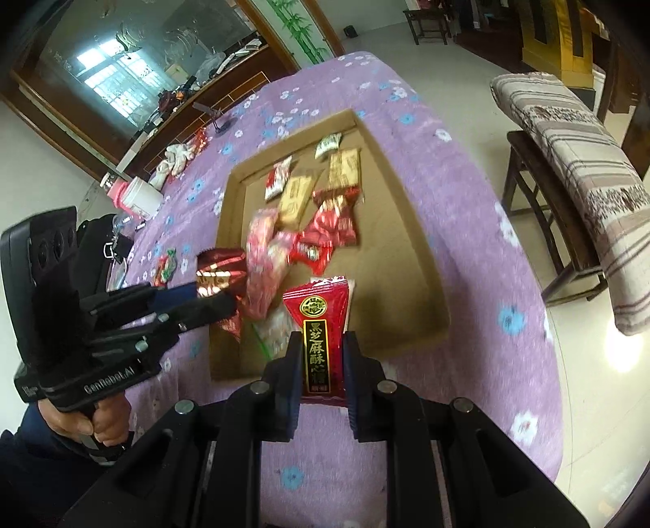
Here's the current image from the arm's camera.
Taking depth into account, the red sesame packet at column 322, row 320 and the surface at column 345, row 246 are 5.0 inches apart.
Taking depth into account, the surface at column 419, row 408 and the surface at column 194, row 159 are 28.5 inches apart.
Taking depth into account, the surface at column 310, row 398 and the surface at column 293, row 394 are 1.4 inches apart.
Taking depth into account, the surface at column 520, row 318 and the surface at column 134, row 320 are 11.4 inches apart.
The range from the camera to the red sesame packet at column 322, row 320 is 4.7 inches.
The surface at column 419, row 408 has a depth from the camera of 2.6 inches.
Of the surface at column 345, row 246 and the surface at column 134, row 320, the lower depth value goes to the surface at column 134, row 320.
